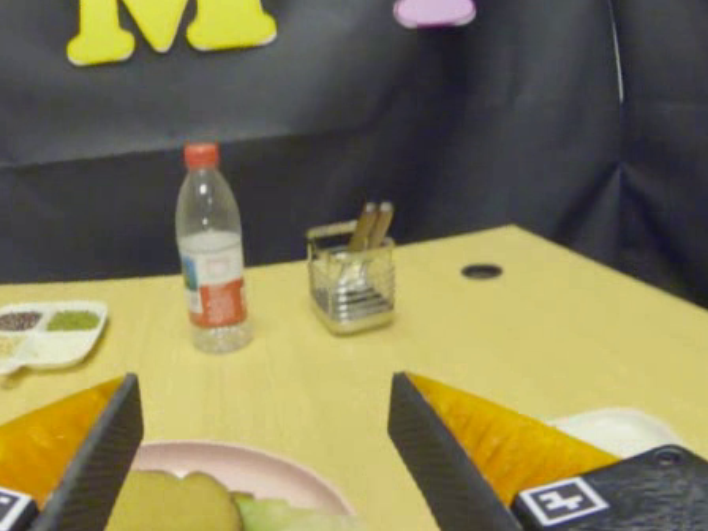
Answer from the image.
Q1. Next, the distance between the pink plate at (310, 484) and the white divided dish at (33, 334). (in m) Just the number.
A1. 0.390

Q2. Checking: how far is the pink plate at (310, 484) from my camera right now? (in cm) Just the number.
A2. 29.9

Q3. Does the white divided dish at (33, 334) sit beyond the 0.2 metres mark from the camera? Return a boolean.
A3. true

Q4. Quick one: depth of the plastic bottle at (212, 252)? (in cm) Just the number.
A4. 46.8

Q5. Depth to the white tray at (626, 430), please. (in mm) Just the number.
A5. 302

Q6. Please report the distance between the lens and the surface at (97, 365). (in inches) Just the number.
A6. 18.4

